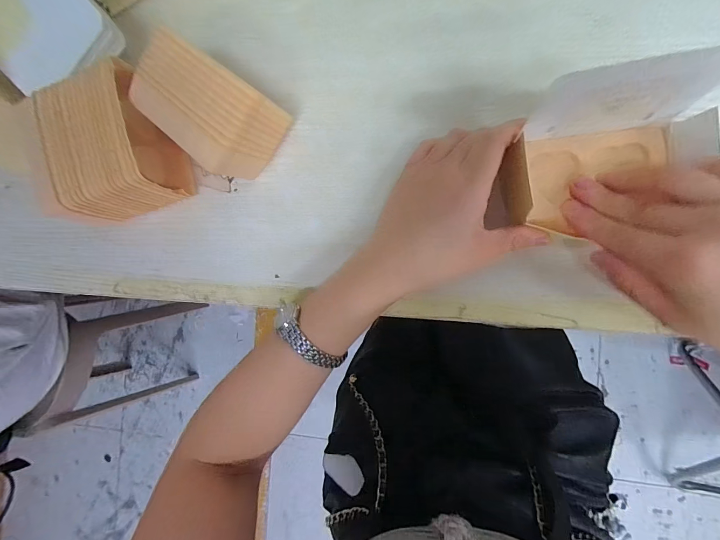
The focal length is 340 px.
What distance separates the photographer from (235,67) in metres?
0.305

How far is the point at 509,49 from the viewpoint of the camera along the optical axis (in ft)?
0.875

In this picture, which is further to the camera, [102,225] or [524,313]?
[102,225]

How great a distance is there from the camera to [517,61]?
0.265m

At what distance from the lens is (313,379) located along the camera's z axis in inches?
10.48

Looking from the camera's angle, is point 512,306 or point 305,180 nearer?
point 512,306

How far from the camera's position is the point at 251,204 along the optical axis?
0.303 meters

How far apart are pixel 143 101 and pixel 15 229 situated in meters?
0.218

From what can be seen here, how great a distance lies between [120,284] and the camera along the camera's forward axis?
0.318m

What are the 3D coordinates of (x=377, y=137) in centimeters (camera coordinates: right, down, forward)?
(1.5, -11.0, 28.4)

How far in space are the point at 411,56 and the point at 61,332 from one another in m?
0.775

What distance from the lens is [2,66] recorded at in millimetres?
281

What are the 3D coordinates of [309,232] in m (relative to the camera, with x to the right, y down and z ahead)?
(-0.044, -0.033, 0.293)

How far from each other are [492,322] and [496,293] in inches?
0.89

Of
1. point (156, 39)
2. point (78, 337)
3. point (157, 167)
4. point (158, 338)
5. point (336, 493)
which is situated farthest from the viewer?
point (158, 338)

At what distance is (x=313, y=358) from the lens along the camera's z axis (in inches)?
9.62

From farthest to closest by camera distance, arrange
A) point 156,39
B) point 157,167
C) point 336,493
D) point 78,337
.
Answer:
point 78,337
point 336,493
point 157,167
point 156,39

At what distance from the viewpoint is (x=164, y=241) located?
313mm

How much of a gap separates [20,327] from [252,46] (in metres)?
0.627

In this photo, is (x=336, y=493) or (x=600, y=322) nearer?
(x=600, y=322)

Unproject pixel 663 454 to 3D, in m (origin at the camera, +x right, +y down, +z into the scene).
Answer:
(0.786, 0.477, 0.883)

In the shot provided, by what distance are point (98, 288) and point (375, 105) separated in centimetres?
30.6

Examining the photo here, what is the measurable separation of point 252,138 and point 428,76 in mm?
150
